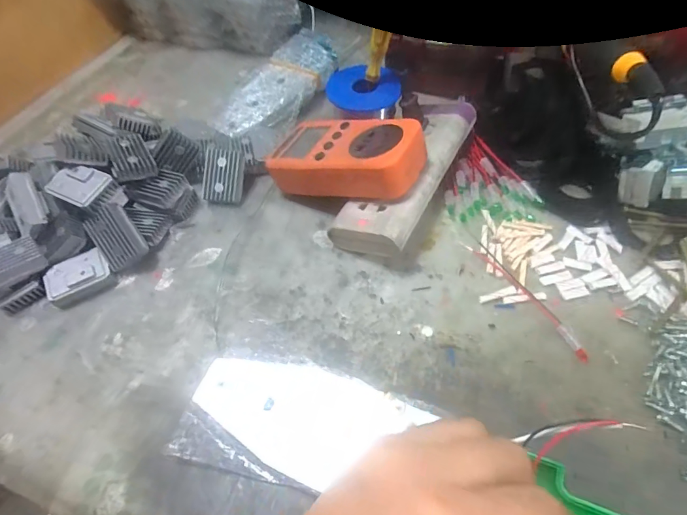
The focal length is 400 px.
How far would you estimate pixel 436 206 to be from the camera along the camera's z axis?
34.0 cm

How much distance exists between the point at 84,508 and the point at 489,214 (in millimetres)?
340

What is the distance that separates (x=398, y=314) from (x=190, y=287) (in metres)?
0.162

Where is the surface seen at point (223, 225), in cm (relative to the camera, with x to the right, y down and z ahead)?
(-10.3, -2.8, 34.0)

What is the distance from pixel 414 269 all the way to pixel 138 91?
0.409 meters

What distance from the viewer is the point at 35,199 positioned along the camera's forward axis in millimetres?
314

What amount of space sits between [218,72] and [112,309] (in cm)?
31.7

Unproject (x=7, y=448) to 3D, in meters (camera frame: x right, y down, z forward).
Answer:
(-0.210, 0.119, 0.248)

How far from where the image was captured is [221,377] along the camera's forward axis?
251 millimetres

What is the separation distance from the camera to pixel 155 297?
0.308 m

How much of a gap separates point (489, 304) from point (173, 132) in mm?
303

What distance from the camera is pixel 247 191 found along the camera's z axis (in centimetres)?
36.4

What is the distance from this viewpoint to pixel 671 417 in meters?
0.234

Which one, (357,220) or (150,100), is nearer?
(357,220)

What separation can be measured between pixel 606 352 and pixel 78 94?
1.921 feet

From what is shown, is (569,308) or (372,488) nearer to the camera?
(372,488)

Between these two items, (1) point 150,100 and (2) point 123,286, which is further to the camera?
(1) point 150,100

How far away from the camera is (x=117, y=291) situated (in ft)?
1.024

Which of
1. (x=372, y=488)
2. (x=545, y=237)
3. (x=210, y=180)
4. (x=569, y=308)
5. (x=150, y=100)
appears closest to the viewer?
(x=372, y=488)

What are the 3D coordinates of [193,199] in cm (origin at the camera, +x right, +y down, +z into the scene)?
(-13.6, -5.3, 35.8)

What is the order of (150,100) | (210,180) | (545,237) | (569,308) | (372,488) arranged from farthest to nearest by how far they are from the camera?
1. (150,100)
2. (210,180)
3. (545,237)
4. (569,308)
5. (372,488)

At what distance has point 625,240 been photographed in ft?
1.009

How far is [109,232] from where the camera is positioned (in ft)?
1.013
